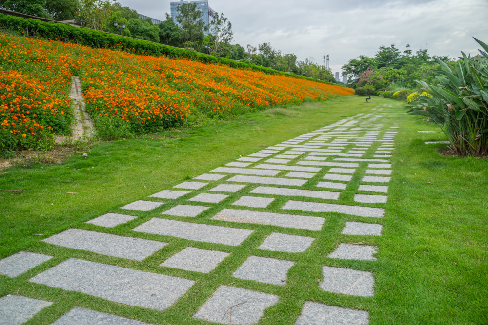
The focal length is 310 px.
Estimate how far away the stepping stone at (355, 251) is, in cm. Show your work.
Edges: (327, 255), (376, 259)
True size ≈ 35.7 cm
Size in pixels = √((376 - 327)² + (259 - 255)²) = 49 px
Depth = focal length × true size / size in pixels = 310 × 35.7 / 49 = 225.9 cm
